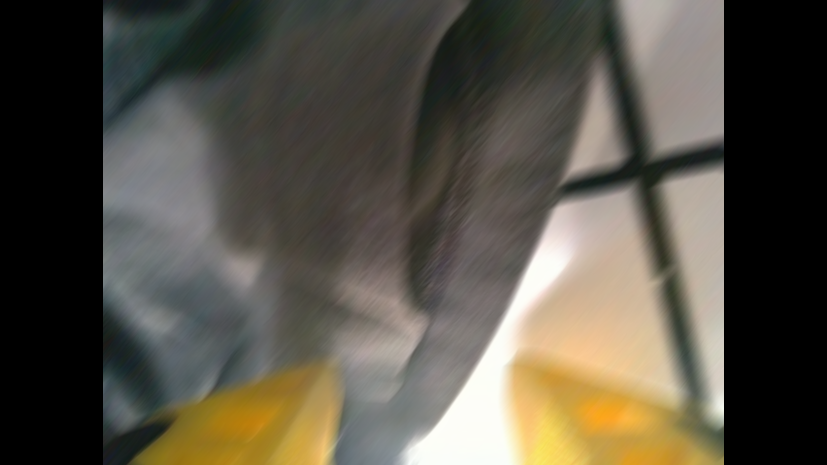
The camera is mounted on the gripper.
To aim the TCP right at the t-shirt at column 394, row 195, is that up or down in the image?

up

